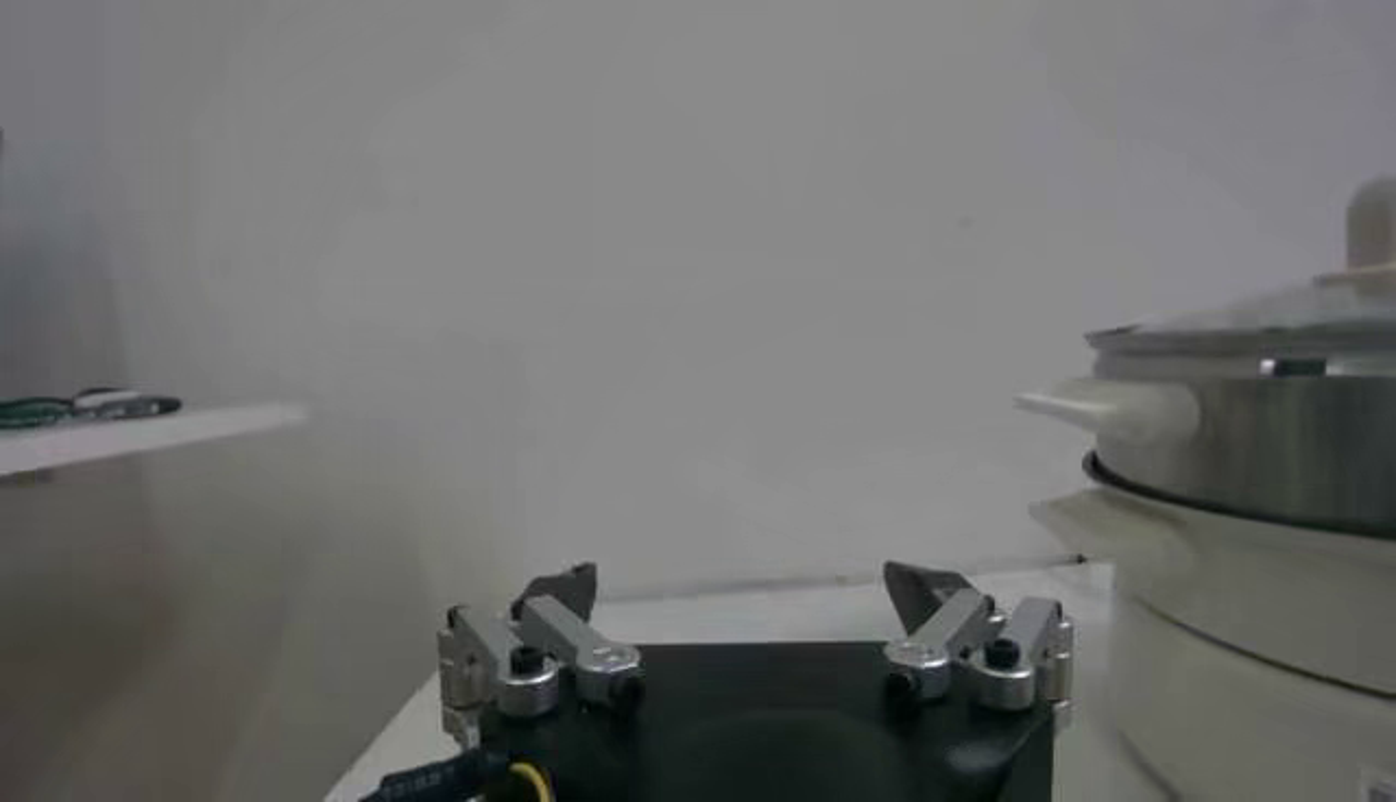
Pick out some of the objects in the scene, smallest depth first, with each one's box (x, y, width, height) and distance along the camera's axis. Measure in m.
- white electric steamer pot: [1019, 181, 377, 621], 0.271 m
- white wall shelf: [0, 403, 305, 74], 0.368 m
- green cable: [0, 397, 74, 32], 0.496 m

